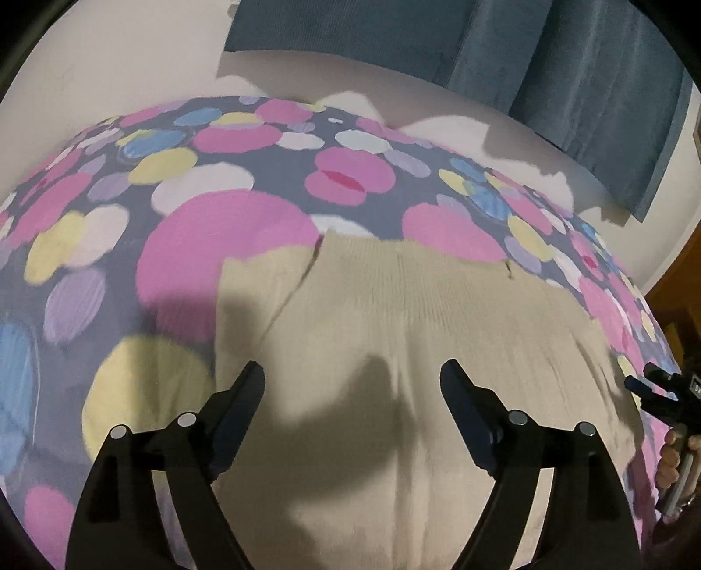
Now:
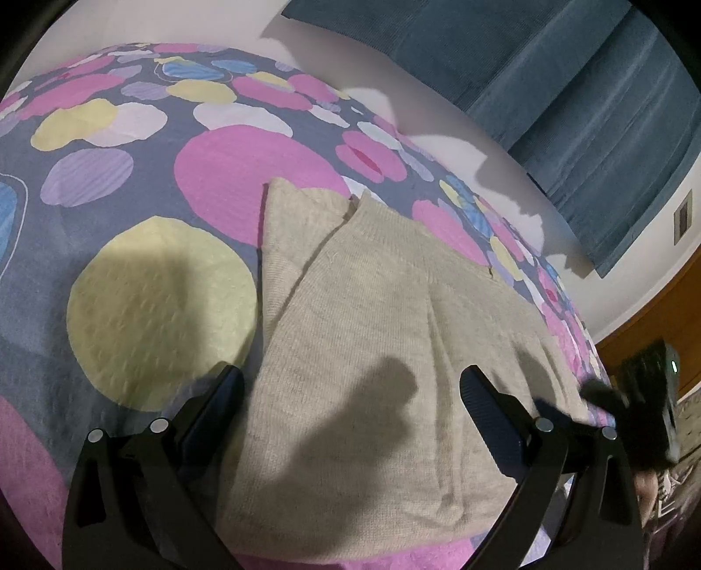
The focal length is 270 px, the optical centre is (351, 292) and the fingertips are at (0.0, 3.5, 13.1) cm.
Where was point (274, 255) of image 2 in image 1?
[225, 351]
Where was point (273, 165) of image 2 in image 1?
[231, 234]
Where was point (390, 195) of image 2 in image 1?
[373, 215]
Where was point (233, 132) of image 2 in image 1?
[190, 209]
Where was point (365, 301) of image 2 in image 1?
[322, 380]
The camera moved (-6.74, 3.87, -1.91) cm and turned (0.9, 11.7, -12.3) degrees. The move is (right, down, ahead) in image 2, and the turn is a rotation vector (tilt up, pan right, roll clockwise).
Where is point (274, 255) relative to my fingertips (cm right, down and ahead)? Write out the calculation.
In image 1: (225, 351)
Lens distortion: too large to triangulate
Depth by eye ≈ 14.0 cm
Right of the camera = (x − centre x) × depth / focal length = (274 − 351) × 14.0 / 270 = -4.0 cm
Down from the camera = (y − centre y) × depth / focal length = (255 − 292) × 14.0 / 270 = -1.9 cm
Offset = (right, down, depth) − fingertips = (-4.0, -1.9, 14.0) − (0.0, 3.5, 13.1) = (-4.0, -5.4, 0.9) cm
Between the fingers? no
